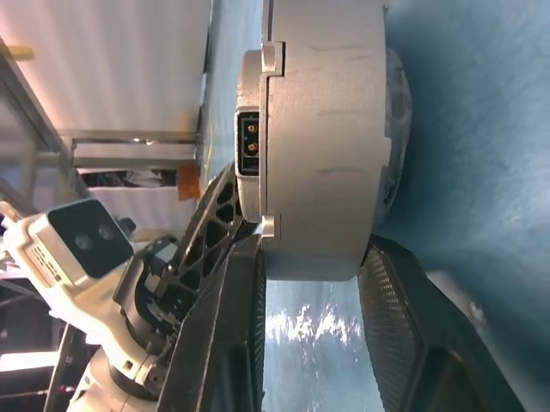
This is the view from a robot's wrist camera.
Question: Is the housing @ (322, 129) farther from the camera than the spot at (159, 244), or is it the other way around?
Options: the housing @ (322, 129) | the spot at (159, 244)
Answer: the spot at (159, 244)

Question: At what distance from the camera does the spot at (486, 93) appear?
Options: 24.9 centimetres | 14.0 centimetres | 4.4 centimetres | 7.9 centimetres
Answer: 7.9 centimetres

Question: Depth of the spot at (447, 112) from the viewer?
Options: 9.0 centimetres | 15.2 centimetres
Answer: 9.0 centimetres

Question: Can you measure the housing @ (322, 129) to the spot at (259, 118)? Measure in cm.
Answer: 1.4 centimetres

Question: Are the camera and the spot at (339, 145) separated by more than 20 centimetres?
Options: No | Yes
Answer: No

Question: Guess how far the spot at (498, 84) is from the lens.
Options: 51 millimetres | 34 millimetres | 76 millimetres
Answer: 76 millimetres

